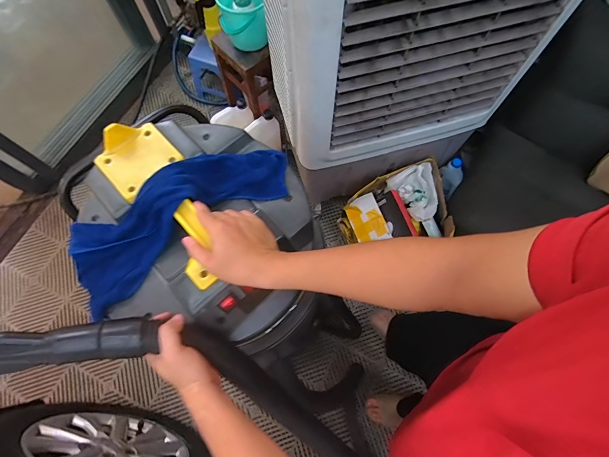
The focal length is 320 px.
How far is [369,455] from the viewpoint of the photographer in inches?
48.23

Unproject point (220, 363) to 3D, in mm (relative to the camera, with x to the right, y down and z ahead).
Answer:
(-123, 197, 468)

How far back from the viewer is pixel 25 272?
1.435 metres

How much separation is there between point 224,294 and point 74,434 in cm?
92.1

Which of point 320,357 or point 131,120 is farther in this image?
point 131,120

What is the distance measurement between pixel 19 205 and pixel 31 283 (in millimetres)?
392

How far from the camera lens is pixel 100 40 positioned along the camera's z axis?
1702 millimetres

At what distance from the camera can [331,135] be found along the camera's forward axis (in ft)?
3.166

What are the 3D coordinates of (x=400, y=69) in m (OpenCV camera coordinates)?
(0.242, -0.400, 0.809)

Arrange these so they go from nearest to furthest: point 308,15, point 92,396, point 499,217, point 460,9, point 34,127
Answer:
1. point 308,15
2. point 460,9
3. point 499,217
4. point 92,396
5. point 34,127

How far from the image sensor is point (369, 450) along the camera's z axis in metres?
1.236

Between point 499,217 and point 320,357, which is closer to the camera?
point 499,217

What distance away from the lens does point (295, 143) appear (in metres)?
1.088

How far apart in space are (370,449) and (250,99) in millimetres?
1519

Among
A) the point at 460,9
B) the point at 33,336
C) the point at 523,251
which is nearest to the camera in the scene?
the point at 523,251

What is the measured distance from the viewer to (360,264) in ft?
1.254

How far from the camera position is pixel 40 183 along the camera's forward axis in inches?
58.33

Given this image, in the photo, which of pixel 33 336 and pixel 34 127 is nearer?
pixel 33 336

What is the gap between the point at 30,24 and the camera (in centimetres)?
185.8

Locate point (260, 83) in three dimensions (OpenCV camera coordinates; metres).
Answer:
(-0.220, -0.727, 1.612)

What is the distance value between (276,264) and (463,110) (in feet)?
3.205

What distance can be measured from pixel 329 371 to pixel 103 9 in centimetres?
223.9

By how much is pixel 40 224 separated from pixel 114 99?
2.301ft
